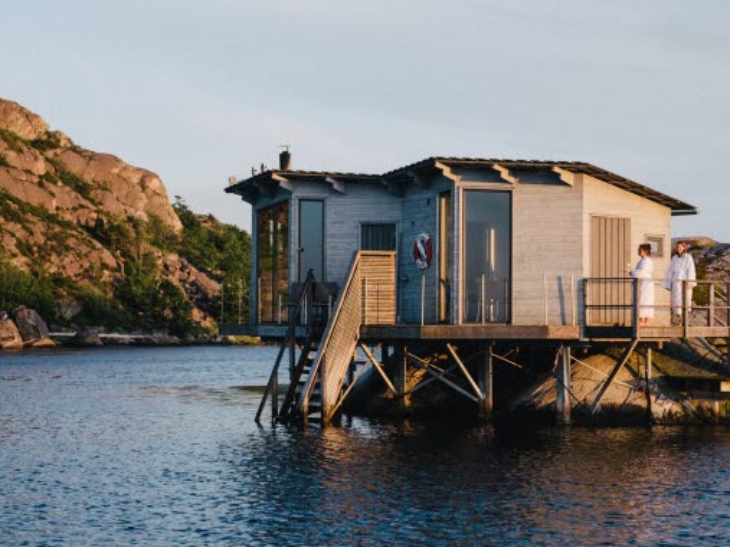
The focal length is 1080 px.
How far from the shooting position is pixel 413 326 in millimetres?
32495

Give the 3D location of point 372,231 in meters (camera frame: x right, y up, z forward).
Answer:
(0.24, 1.41, 36.04)

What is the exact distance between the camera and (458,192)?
32641 millimetres

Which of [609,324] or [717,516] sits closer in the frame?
[717,516]

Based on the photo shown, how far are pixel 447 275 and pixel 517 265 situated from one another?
7.05 feet

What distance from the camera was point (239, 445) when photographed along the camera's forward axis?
105 feet

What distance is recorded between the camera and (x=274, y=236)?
125 feet

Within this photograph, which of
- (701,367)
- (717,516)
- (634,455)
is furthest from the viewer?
(701,367)

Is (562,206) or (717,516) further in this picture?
(562,206)

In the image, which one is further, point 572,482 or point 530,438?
point 530,438

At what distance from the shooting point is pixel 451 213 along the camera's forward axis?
108 feet

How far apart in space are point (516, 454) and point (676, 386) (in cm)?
760

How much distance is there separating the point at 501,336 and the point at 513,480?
746cm

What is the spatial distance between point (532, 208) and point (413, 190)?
4.09 m

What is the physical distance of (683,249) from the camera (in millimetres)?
32211

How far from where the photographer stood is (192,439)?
34.3 meters

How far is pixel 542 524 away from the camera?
67.4 ft

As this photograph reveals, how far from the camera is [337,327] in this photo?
3302 cm

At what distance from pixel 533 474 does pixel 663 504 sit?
12.7 feet

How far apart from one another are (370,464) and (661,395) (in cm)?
1100

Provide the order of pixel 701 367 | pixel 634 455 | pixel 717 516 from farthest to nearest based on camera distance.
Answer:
pixel 701 367 > pixel 634 455 > pixel 717 516

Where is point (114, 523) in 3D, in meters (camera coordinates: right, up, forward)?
(-4.91, -4.90, 21.15)

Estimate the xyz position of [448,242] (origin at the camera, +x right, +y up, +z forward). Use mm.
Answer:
(2552, 947, 33137)
